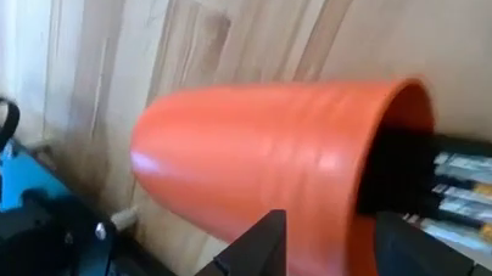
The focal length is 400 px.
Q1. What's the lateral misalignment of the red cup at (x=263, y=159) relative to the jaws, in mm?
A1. Left 19 mm.

